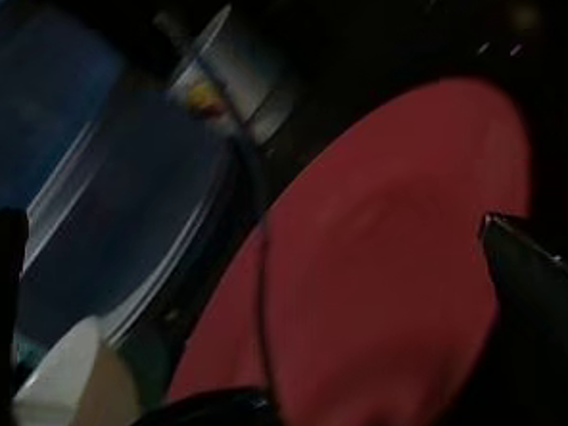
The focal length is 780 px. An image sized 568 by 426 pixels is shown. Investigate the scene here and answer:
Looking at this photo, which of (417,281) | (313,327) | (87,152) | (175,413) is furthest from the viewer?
(87,152)

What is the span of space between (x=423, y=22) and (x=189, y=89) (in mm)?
179

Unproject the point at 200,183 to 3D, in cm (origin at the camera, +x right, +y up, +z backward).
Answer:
(-6.0, 2.2, -55.1)

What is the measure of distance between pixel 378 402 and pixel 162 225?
311mm

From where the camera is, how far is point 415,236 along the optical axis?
30.1cm

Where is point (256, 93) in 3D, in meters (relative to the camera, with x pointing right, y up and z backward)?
(-0.020, 0.085, -0.538)

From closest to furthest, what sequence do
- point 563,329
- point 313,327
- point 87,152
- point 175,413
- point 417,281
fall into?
1. point 563,329
2. point 175,413
3. point 417,281
4. point 313,327
5. point 87,152

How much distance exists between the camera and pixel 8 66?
517 millimetres

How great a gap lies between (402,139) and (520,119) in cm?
8.8

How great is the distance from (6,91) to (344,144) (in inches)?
10.69

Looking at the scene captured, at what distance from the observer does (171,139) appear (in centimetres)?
55.5

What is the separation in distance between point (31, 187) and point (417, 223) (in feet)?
1.07

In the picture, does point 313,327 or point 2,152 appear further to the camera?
point 2,152

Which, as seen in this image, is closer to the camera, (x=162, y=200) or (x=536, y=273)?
(x=536, y=273)

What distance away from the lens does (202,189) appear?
548 millimetres

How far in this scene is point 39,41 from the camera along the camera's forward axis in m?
0.54

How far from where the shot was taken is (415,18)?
17.98 inches

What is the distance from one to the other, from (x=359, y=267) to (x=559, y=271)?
23.8cm

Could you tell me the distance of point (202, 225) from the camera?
0.54 meters

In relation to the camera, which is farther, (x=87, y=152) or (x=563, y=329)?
(x=87, y=152)

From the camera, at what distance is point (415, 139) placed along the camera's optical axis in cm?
32.6

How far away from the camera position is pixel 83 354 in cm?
43.3

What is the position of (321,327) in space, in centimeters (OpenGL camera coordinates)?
(1.5, -4.6, -32.8)
